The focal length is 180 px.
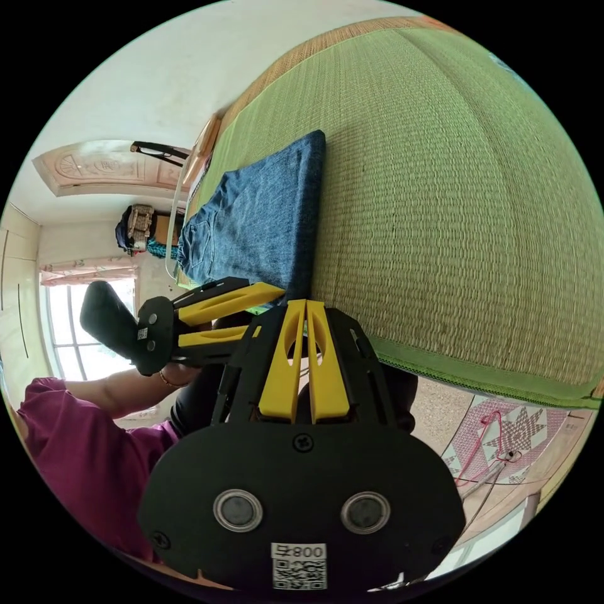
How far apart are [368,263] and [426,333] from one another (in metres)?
0.09

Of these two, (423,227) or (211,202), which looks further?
(211,202)

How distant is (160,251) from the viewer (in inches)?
84.33

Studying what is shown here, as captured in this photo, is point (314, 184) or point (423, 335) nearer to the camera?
point (423, 335)

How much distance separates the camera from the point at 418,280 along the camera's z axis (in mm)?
140

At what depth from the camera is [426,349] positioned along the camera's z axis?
0.441ft

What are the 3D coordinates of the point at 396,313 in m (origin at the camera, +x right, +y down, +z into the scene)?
(0.087, 0.006, 0.156)

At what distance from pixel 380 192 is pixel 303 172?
4.11 inches

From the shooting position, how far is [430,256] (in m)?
0.13

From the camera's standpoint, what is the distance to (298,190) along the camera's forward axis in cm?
20.2

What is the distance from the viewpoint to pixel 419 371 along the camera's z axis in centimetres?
13.7

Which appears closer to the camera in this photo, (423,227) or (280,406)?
(280,406)

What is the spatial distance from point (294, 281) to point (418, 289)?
138mm

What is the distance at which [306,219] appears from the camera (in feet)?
0.67

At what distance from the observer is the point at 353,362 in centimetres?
7.7

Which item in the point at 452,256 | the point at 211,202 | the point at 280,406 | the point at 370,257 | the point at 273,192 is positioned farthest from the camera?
the point at 211,202

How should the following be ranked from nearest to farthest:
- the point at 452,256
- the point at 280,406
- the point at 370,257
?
the point at 280,406, the point at 452,256, the point at 370,257

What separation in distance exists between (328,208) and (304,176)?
0.05m

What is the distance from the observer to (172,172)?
1.21 metres

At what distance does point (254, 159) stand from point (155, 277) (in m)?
3.33

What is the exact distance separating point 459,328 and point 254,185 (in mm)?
384

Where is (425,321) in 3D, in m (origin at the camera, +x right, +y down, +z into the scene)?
(0.107, 0.013, 0.136)

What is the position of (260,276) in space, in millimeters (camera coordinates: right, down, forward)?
(-68, -46, 268)
